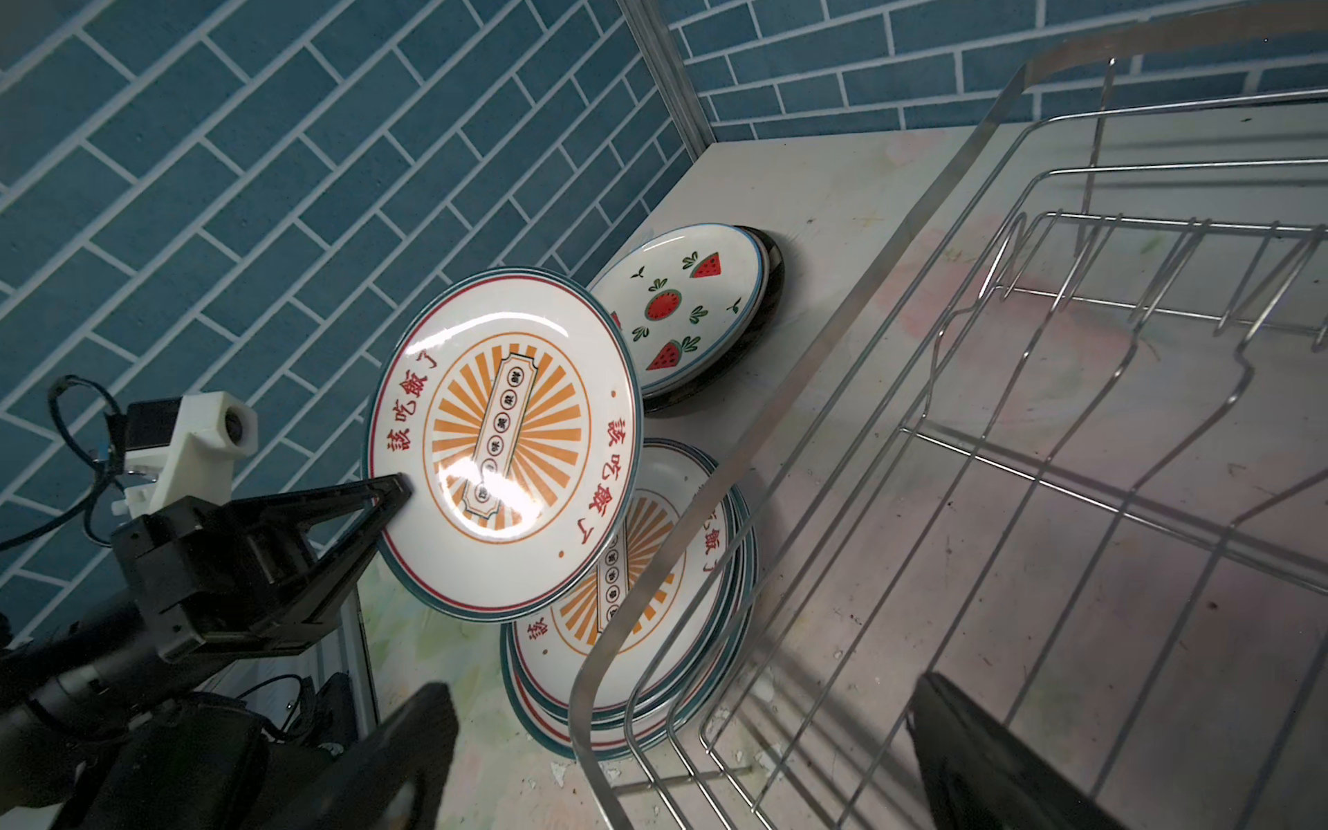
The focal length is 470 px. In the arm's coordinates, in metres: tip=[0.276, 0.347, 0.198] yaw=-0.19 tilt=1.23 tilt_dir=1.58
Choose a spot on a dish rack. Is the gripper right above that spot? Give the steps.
Dish rack: pixel (1039, 503)
Going straight down, the gripper lands at: (864, 795)
Offset right in the image ~ 0.120 m
Offset up in the image ~ 0.111 m
Image right, in the arm's axes = (cos(yaw), sin(yaw)) = (cos(-0.19), sin(-0.19)) = (0.982, -0.189)
Image up, in the arm's axes = (-sin(yaw), cos(yaw)) = (0.189, 0.982)
Move = offset right * image right + offset up * image up = 0.120 * (0.982, -0.189) + 0.111 * (0.189, 0.982) = (0.139, 0.086) m
Target = tip + move = (0.276, 0.347) + (0.139, 0.086) = (0.415, 0.433) m
Distance to move = sqrt(0.139**2 + 0.086**2) = 0.163 m
Lined up (within 0.02 m)? 0.163 >= 0.02, so no
